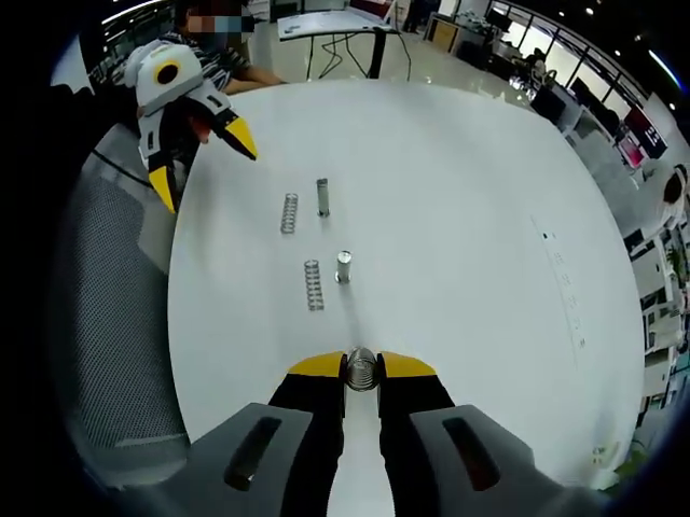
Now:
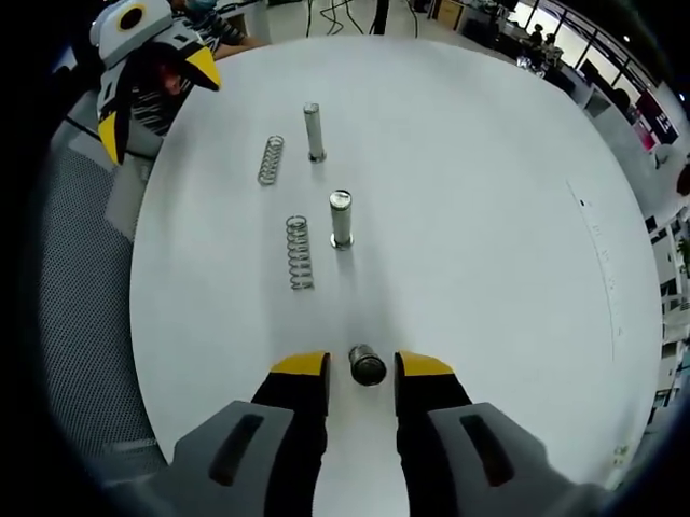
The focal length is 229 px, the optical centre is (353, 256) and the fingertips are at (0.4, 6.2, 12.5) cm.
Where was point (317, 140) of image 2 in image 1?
[325, 203]
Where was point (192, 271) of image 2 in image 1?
[228, 297]
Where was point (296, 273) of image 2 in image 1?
[312, 299]
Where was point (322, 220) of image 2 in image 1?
[329, 262]
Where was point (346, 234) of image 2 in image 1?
[346, 275]
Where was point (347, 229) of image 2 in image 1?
[347, 273]
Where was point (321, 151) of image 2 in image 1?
[327, 209]
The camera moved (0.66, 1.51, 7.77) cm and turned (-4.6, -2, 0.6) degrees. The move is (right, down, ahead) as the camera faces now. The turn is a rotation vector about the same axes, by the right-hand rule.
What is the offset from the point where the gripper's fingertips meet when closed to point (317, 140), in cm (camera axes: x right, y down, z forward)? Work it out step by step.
Match in image 1: (325, 203)
Lens distortion: too large to triangulate
Estimated depth ≈ 17.2 cm
Right of the camera ≈ -3.0 cm
Down from the camera ≈ -9.7 cm
Offset = (right, down, depth) - fingertips = (-3.0, -9.7, 17.2) - (0.4, 6.2, 12.5) = (-3.4, -15.9, 4.7) cm
Would closing now pinch that exact spot? no
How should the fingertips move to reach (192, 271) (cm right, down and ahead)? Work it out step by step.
Match in image 1: (228, 297)
Lens distortion: too large to triangulate
Estimated depth ≈ 15.8 cm
Right of the camera ≈ -13.6 cm
Down from the camera ≈ 1.3 cm
Offset = (right, down, depth) - fingertips = (-13.6, 1.3, 15.8) - (0.4, 6.2, 12.5) = (-14.0, -4.9, 3.3) cm
Would closing now pinch that exact spot? no
